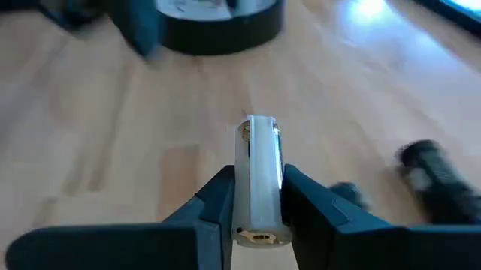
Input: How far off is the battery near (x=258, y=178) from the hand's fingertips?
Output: roughly 2.0 cm
